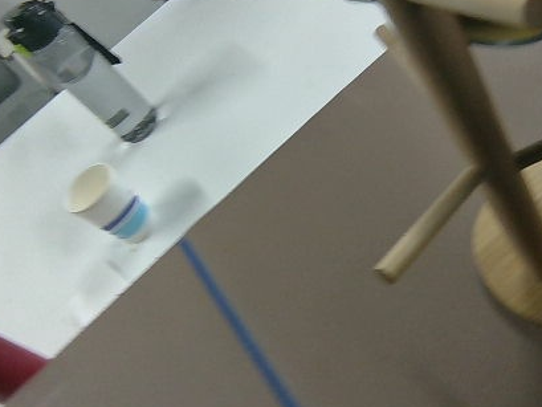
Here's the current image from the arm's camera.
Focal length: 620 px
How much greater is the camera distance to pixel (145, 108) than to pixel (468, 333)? About 21.4 inches
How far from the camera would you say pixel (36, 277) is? About 33.7 inches
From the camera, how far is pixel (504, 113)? About 18.3 inches
